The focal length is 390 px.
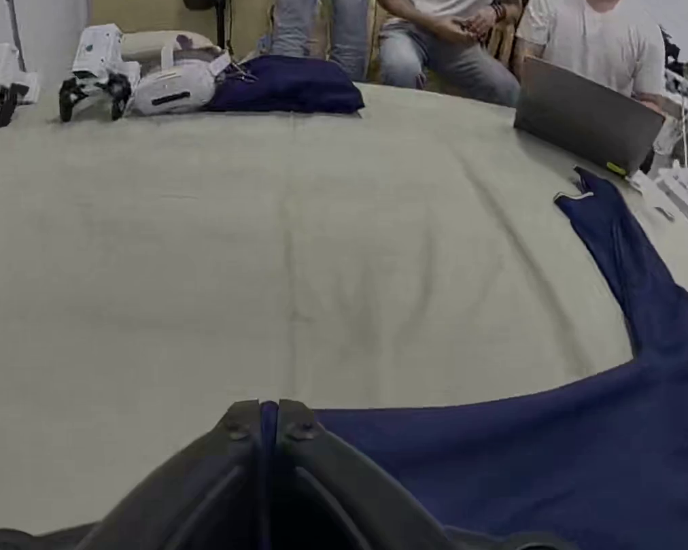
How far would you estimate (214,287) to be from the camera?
33.8 cm

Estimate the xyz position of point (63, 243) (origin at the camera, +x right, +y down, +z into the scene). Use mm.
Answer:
(-307, -30, 347)

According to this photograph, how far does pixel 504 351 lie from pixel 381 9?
55.87 inches

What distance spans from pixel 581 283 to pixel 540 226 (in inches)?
4.31

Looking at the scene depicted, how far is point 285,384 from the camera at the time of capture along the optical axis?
0.281 m

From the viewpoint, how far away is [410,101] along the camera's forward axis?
0.836 metres

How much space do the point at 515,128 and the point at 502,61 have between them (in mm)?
658

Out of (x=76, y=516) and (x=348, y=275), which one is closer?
(x=76, y=516)

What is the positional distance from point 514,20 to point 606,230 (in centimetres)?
109.6

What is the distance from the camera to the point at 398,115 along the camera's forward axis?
0.742 m

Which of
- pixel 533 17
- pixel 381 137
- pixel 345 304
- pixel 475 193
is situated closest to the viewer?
pixel 345 304

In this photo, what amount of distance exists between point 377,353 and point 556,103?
0.719 m

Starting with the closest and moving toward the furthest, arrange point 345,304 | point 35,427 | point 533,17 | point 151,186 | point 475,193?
point 35,427 → point 345,304 → point 151,186 → point 475,193 → point 533,17

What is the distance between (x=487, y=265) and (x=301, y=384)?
25.1 cm

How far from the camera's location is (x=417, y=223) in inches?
17.96

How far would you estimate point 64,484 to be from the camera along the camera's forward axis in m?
0.186

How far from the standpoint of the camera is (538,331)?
13.93 inches

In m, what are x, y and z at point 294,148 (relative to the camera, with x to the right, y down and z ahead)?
(-0.074, -0.194, 0.568)

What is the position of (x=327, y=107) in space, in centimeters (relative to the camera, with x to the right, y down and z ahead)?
(-2.4, -32.3, 69.9)

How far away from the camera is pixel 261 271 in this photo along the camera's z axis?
14.31 inches

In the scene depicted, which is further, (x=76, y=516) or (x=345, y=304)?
(x=345, y=304)

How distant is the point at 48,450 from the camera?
0.199 meters

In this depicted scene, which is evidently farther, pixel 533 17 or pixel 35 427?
pixel 533 17
